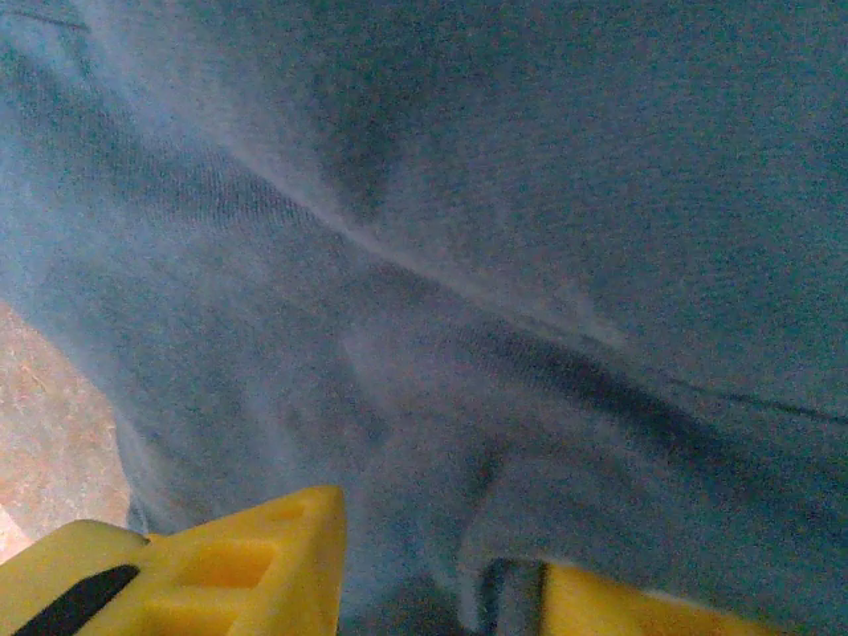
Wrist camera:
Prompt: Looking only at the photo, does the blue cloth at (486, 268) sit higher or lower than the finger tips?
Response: Higher.

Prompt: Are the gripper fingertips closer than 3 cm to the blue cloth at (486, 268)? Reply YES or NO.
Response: NO.

